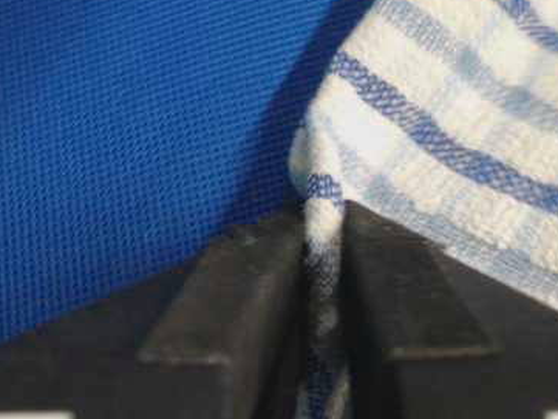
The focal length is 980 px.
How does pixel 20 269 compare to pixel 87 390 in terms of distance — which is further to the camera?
pixel 20 269

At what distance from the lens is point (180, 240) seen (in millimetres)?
165

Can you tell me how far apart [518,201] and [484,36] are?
30mm

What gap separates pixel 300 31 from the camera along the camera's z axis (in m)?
0.18

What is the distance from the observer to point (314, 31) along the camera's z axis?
0.579ft

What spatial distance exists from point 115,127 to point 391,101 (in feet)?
0.16

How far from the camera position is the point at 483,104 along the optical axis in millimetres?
166

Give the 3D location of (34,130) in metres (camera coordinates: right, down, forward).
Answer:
(-0.043, -0.014, 0.173)

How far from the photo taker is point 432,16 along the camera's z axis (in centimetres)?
16.3

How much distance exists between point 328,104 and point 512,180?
3.3 cm

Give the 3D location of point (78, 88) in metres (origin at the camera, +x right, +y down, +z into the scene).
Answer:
(-0.036, -0.021, 0.175)

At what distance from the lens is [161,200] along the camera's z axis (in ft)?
0.55

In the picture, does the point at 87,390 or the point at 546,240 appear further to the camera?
the point at 546,240

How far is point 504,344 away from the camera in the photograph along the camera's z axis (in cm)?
9.4

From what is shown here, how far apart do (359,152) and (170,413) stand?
0.08 m

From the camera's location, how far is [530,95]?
167mm

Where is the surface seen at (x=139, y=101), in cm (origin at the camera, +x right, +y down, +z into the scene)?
(-2.5, -1.9, 17.4)

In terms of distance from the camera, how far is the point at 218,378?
0.295 ft

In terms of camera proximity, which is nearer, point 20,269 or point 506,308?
point 506,308

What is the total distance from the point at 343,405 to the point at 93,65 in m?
0.08

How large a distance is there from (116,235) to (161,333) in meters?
0.07
